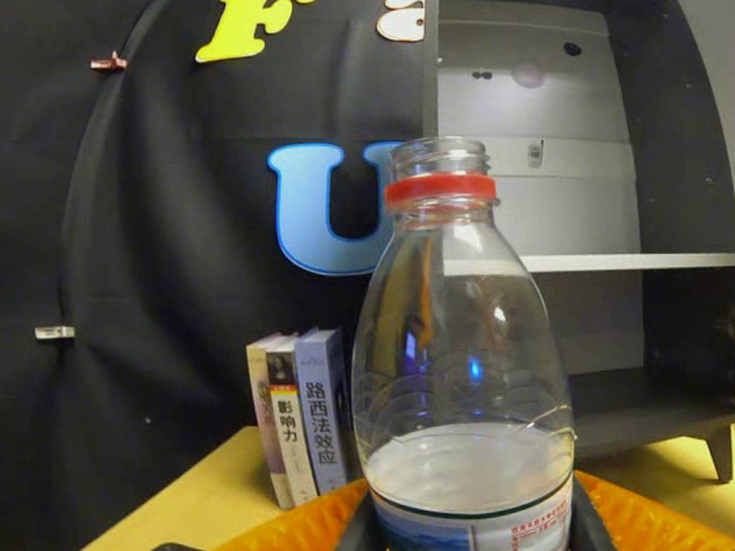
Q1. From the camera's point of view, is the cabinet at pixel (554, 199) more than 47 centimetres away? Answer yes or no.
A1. yes

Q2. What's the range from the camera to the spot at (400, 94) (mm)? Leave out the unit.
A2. 836

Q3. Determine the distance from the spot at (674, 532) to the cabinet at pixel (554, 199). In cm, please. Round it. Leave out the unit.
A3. 63

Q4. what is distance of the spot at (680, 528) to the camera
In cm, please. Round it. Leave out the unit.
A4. 7

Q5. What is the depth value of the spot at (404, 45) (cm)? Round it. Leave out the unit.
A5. 85

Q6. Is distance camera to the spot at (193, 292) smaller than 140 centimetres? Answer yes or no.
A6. yes

